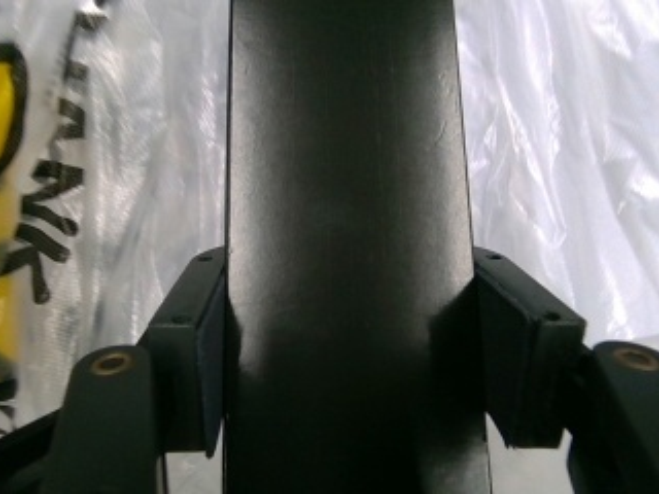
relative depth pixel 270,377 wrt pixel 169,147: -8.2 cm
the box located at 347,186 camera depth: 7.8 cm
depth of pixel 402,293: 7.6 cm
